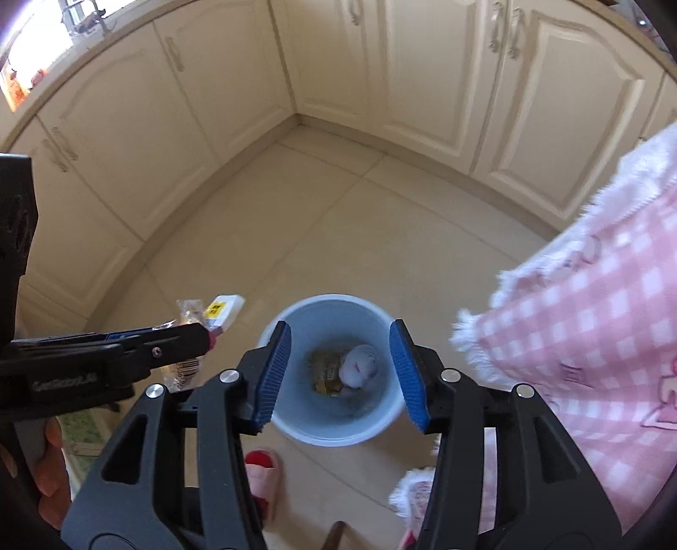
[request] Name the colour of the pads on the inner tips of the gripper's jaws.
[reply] Blue
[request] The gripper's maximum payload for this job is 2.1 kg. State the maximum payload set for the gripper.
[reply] 2.1 kg
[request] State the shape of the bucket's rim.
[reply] Round
[request] Compute the norm of the vector from the crumpled plastic bag at (x=360, y=366) to the spot at (x=561, y=306).
[reply] 473 mm.
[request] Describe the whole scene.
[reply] A gripper with two jaws points down at a bucket holding a few items on a beige tiled kitchen floor. Cream cabinets with raised panels run along the back and left, and pink-and-white checked fabric with a frilly edge hangs on the right. A hand is partly visible at the left edge, and a pink slipper can be seen near the bottom.
